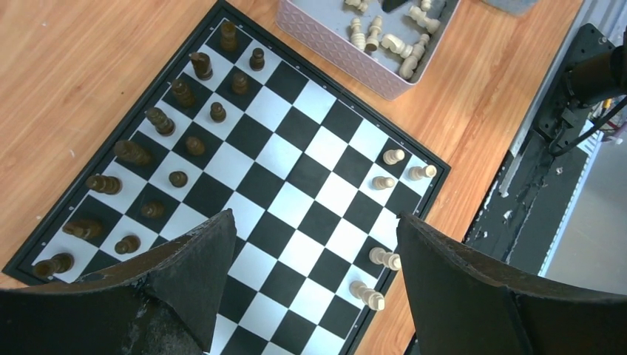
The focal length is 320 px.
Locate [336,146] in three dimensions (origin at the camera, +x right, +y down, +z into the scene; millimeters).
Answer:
(18, -36, 344)

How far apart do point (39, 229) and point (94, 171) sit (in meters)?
0.063

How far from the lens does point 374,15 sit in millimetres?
389

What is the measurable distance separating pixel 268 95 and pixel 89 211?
0.644 feet

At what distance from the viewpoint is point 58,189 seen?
0.294 meters

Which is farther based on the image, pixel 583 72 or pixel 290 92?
pixel 583 72

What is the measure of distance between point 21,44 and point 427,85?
0.430 m

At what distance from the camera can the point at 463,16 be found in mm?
428

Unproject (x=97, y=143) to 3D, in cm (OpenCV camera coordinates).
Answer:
(-21.4, -3.6, 30.5)

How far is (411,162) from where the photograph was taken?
367mm

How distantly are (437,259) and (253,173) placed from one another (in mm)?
245

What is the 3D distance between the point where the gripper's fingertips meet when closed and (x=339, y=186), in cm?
19.4

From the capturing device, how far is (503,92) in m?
0.435

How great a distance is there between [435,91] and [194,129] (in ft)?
0.963

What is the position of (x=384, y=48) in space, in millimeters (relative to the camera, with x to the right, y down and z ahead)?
(79, -160, 387)

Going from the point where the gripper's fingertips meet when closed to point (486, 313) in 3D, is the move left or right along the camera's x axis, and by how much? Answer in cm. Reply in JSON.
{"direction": "right", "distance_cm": 3.9}

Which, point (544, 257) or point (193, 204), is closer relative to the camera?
point (193, 204)

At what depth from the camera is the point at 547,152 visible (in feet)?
1.461

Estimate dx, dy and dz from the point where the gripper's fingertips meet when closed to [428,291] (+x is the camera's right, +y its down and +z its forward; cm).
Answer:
(3.8, 2.0, -4.2)

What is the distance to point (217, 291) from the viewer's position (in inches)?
4.73

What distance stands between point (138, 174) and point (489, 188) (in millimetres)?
411

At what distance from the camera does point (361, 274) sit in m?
0.341

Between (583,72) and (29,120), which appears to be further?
(583,72)

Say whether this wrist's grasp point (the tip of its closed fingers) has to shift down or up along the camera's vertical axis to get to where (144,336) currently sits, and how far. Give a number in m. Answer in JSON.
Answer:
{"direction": "down", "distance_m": 0.017}

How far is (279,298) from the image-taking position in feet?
1.042
